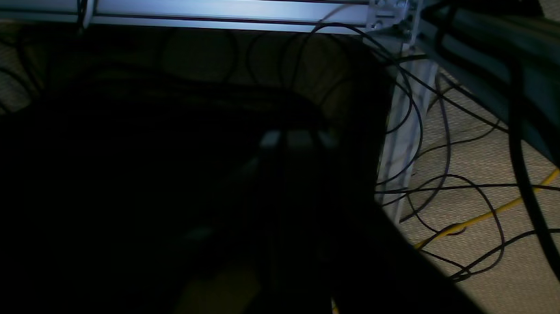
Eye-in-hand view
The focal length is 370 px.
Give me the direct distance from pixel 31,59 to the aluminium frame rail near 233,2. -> 356 mm
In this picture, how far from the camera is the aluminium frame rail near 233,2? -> 536 mm
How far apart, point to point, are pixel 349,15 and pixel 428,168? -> 325 mm
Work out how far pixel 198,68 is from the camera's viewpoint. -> 614 mm
